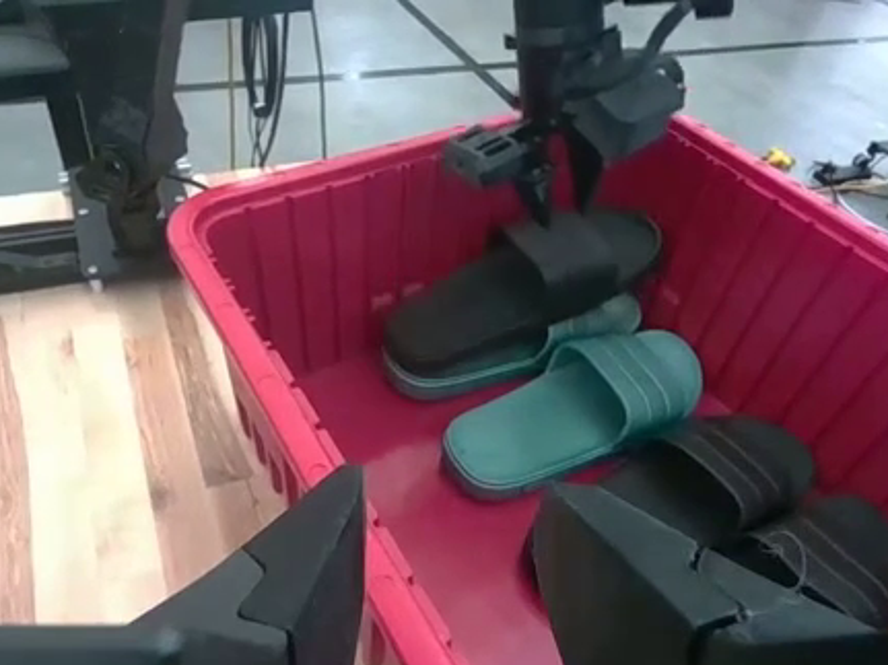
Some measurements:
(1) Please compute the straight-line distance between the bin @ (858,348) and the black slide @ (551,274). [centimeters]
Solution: roughly 22.8 cm
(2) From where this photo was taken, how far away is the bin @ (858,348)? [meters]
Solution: 0.485 m from the camera.
